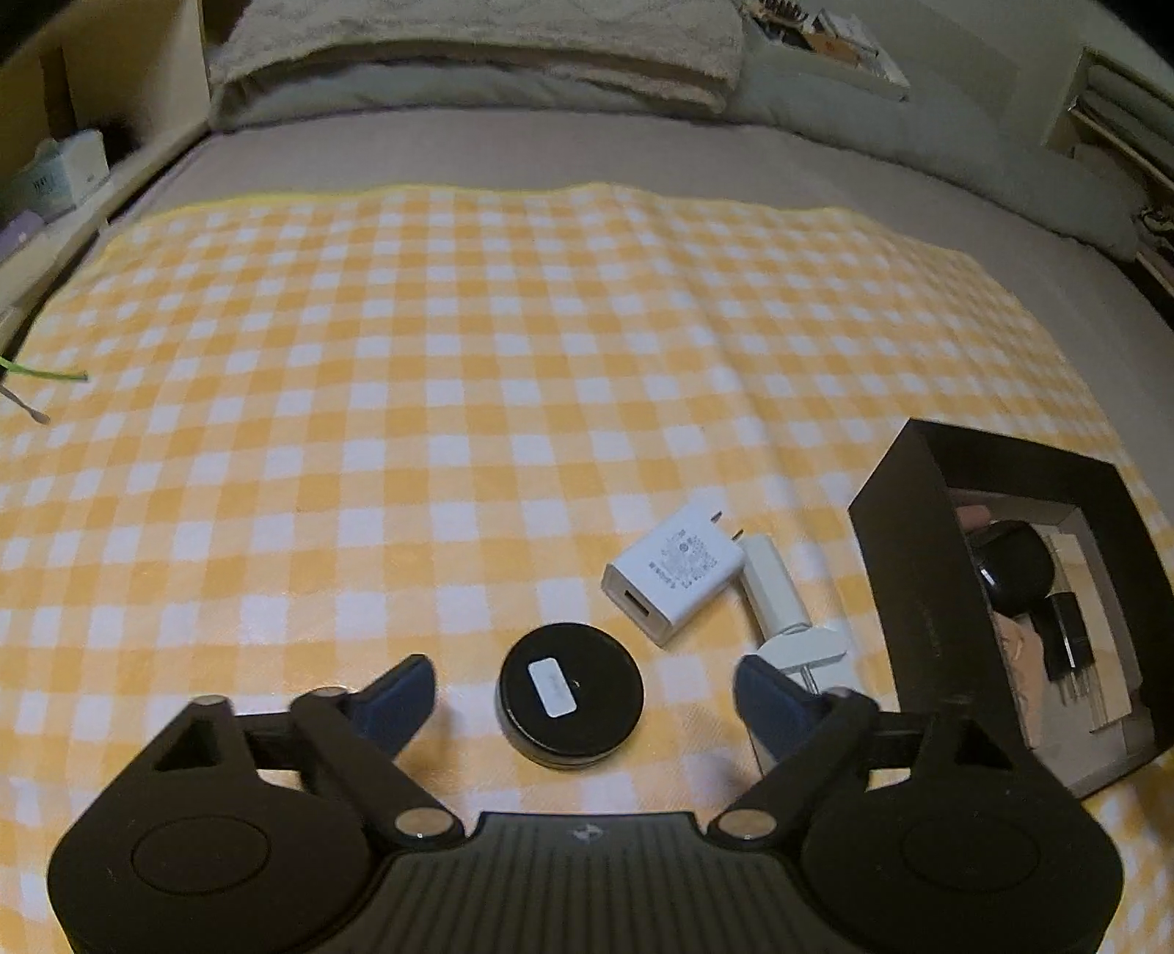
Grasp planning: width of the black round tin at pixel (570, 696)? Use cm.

The black round tin at pixel (570, 696): about 4.8 cm.

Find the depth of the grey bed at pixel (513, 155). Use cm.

The grey bed at pixel (513, 155) sits about 45.7 cm away.

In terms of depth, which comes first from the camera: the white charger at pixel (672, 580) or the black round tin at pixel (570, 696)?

The black round tin is closer to the camera.

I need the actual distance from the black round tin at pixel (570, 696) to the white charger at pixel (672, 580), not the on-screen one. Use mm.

Approximately 58 mm.

